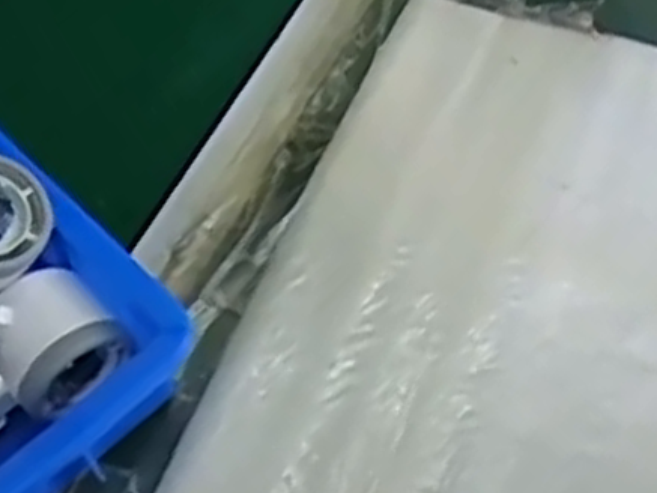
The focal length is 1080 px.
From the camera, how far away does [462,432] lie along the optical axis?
53.7cm

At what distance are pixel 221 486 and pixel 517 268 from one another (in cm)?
18.9

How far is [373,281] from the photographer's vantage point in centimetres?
57.9

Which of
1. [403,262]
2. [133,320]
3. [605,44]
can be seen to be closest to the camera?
[133,320]

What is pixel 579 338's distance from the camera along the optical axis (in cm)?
55.1

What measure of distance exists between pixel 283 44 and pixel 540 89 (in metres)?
0.161

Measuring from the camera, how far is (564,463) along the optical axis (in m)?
0.532

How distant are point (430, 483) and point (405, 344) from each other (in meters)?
0.073

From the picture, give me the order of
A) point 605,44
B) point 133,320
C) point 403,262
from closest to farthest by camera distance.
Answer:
point 133,320, point 403,262, point 605,44

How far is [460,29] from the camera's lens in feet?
2.186

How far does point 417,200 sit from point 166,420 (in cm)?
17.9

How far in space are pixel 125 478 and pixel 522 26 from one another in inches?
14.01

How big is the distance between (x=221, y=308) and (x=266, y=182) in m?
0.085

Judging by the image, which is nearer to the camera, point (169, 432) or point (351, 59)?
point (169, 432)

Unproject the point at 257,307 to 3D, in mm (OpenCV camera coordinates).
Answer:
(-37, 32, 578)

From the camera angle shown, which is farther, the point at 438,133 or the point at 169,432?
the point at 438,133

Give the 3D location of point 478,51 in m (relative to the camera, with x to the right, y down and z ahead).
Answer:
(0.092, -0.119, 0.656)

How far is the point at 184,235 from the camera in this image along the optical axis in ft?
2.002

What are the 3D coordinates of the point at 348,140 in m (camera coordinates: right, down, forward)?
(0.011, -0.061, 0.627)

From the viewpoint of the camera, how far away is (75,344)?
1.677 feet

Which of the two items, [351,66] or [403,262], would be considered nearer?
[403,262]

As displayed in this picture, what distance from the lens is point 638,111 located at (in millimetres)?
609

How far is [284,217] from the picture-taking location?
60.3 centimetres
